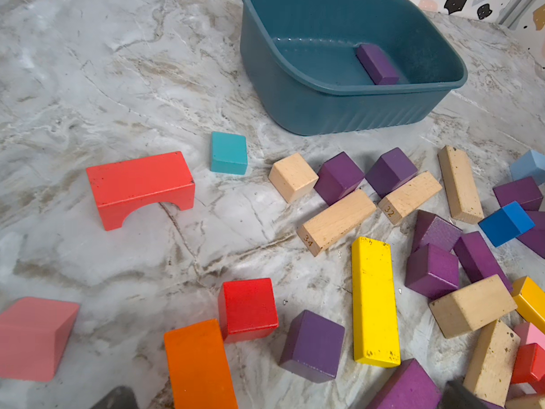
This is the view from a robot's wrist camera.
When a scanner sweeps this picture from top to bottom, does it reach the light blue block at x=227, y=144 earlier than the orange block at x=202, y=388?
Yes

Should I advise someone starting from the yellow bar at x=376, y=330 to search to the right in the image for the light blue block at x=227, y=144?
No

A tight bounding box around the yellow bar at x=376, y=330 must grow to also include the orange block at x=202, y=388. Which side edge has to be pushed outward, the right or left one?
Left

